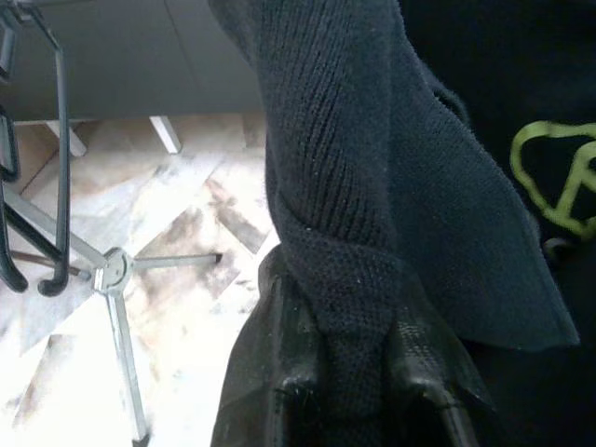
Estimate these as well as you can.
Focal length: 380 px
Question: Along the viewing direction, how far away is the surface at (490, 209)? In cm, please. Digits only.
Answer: 10.0

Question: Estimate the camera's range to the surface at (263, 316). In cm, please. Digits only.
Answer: 6.6

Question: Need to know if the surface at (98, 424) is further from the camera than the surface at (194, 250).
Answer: nope

